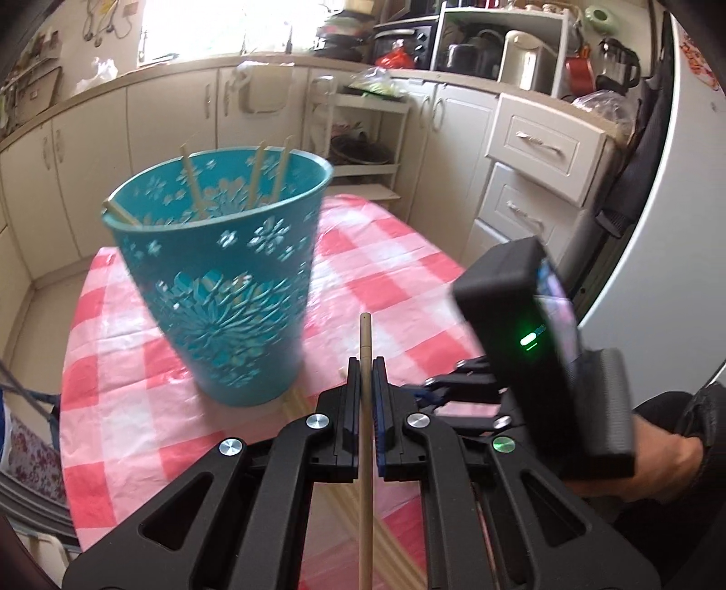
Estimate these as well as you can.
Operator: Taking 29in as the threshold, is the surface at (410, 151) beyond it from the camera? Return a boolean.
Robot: True
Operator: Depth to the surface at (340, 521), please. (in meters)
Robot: Around 0.134m.
